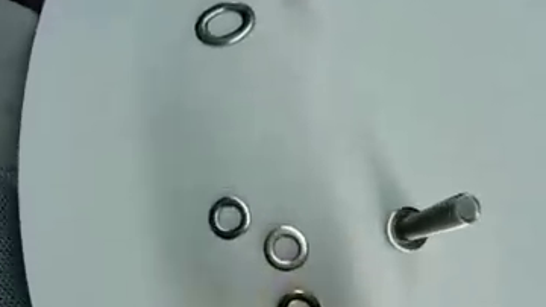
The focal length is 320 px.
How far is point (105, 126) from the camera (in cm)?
16.4
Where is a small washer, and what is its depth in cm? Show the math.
Location: (284, 233)
Edges: (286, 225), (286, 269)
Span in pixels = 269 - 225 = 44 px
Physical span ~ 2.0 cm
Distance = focal length * physical span / span in pixels = 320 * 2.0 / 44 = 14.5 cm
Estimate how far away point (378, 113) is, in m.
0.153
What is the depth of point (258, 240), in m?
0.143
